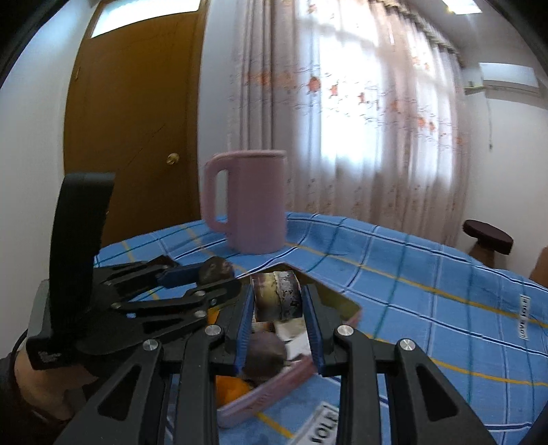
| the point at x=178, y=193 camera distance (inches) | 39 |
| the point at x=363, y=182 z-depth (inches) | 48 |
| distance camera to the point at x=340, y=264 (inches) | 16 |
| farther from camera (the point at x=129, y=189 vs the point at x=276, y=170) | point at x=129, y=189 |
